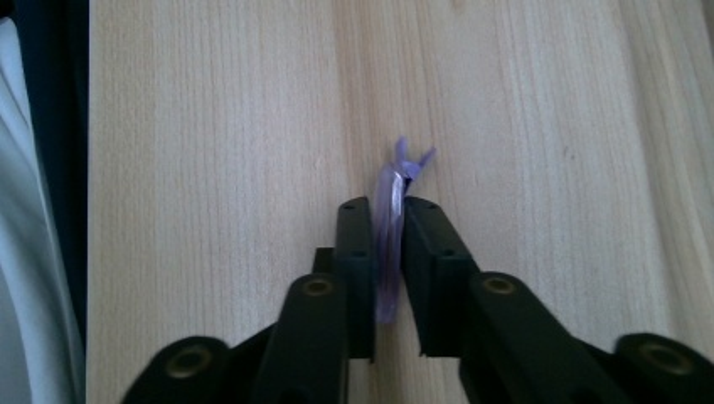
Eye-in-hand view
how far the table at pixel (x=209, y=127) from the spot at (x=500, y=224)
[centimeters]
In the real scene, the table at pixel (x=209, y=127) and the spot at (x=500, y=224) are separated by 9.6 cm, point to point.
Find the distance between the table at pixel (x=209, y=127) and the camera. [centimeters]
The camera sees the table at pixel (x=209, y=127) at a depth of 11.6 cm.
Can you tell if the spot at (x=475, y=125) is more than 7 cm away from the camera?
Yes.
